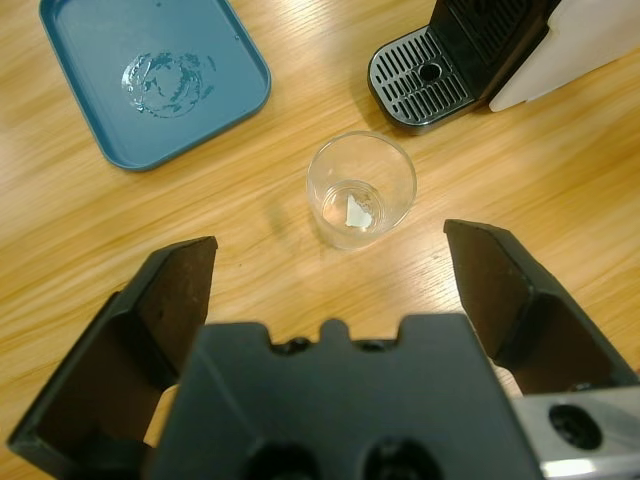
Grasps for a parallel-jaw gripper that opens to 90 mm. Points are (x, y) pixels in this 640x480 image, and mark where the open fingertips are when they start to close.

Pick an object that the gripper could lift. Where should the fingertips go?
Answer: [[302, 172], [415, 214]]

